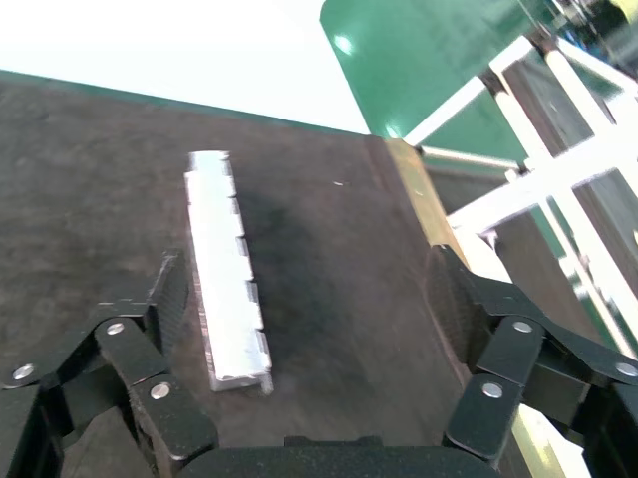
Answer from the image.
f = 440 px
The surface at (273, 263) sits 11 inches from the camera.
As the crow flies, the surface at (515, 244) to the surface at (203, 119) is 50 inches.
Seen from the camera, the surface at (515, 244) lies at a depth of 54 inches.
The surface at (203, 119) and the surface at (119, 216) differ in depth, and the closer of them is the surface at (119, 216).
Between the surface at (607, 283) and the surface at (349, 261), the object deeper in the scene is the surface at (607, 283).
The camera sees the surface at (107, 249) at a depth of 9 inches.
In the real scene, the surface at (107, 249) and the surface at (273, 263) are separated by 4 inches, point to point.
